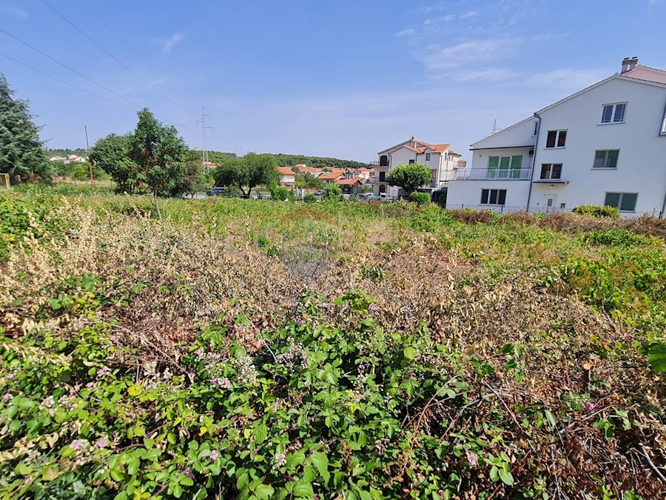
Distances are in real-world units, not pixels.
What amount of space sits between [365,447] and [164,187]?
1406 centimetres

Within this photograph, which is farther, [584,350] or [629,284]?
[629,284]

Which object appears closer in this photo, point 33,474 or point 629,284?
point 33,474

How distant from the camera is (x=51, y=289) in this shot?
2667mm

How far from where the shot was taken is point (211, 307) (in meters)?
2.53

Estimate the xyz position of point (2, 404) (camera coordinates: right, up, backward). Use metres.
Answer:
(-1.86, -0.86, -1.73)

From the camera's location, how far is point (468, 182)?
2361 centimetres

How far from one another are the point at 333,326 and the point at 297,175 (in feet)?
227

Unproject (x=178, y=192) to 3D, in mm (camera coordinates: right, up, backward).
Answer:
(-14303, 5262, -29778)

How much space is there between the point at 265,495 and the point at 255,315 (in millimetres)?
1486

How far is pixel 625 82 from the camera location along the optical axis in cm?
1852

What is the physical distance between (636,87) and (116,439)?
25.1 meters

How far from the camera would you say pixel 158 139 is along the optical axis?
39.4 feet

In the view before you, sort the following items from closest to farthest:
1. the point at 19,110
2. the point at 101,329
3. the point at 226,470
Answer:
the point at 226,470 → the point at 101,329 → the point at 19,110

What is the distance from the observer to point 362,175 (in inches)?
2974

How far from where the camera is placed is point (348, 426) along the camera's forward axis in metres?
1.56

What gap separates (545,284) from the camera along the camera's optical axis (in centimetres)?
365

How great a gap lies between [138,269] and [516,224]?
11618 millimetres

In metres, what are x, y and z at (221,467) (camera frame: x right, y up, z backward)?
(-0.47, -0.91, -1.37)

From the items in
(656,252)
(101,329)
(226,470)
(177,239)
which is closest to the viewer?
(226,470)

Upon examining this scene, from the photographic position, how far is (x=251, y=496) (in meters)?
1.20

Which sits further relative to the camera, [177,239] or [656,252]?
[656,252]

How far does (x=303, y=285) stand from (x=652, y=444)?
2.32m
